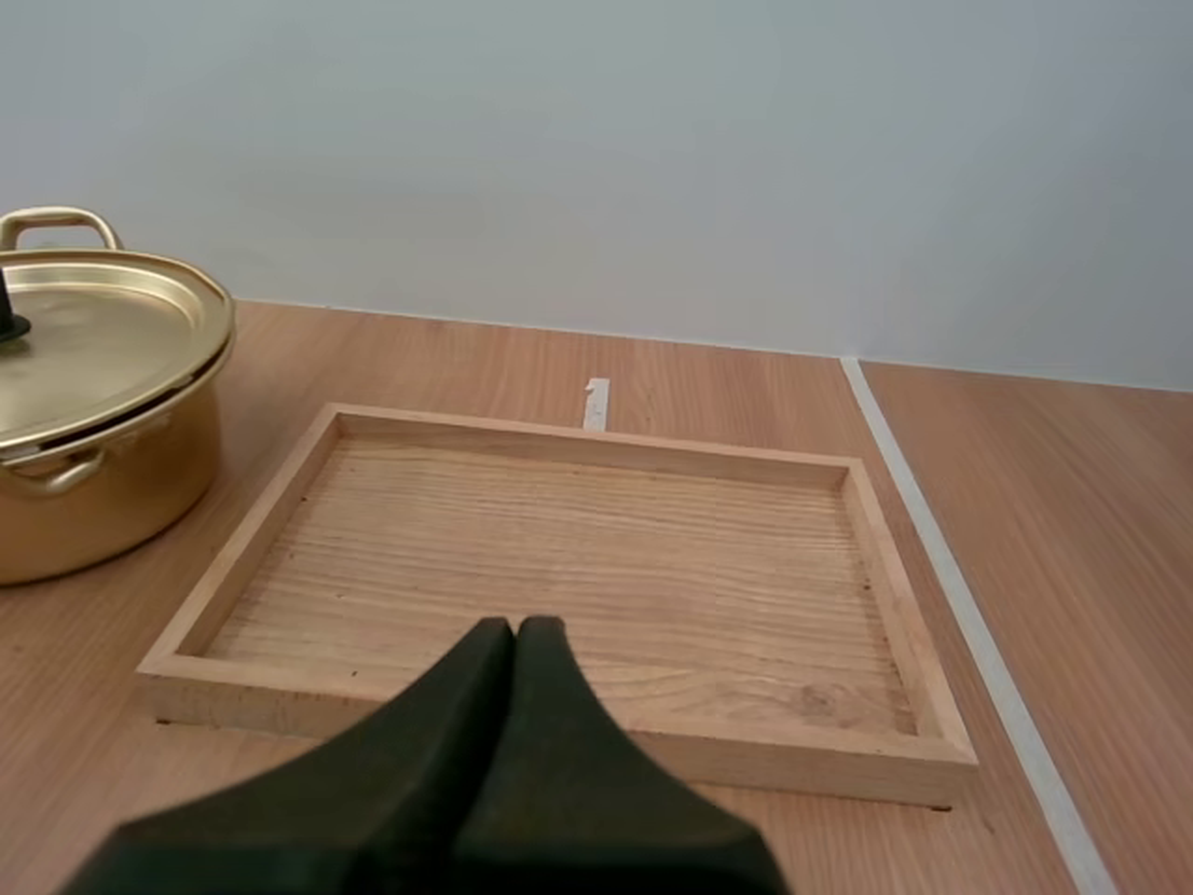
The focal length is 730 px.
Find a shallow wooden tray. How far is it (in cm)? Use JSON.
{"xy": [616, 549], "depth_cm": 30.7}
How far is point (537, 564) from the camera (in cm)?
29.7
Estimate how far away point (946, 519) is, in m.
0.36
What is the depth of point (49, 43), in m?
0.40
